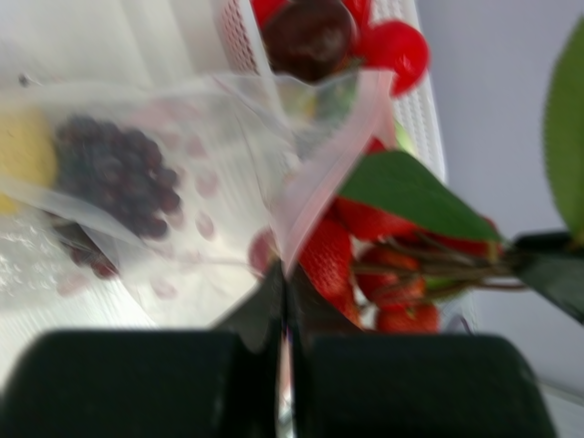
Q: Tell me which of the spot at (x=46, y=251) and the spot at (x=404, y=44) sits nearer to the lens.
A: the spot at (x=46, y=251)
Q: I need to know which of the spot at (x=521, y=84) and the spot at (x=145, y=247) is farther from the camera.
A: the spot at (x=521, y=84)
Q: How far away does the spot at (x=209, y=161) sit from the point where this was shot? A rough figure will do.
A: 363 mm
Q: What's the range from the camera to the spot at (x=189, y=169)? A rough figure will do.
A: 360 mm
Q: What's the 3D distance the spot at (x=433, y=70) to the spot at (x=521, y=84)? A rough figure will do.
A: 159 mm
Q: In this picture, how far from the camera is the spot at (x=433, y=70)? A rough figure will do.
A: 689 mm
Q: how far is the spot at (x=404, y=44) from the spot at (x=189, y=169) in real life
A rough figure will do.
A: 260 mm
